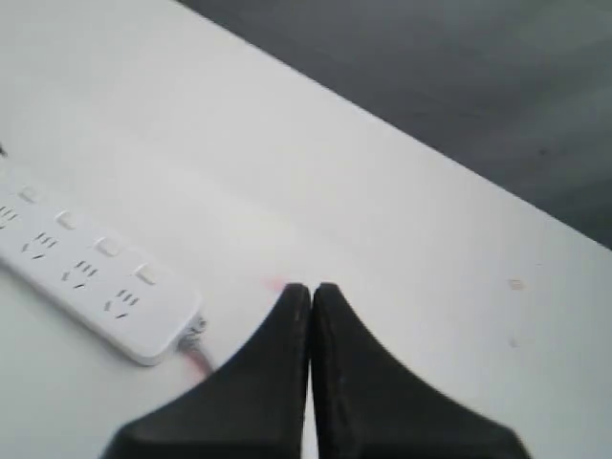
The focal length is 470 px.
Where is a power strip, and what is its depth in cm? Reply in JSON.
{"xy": [87, 273], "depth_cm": 38.0}
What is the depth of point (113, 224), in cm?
44.1
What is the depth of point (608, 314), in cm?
51.3
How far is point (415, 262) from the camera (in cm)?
49.5
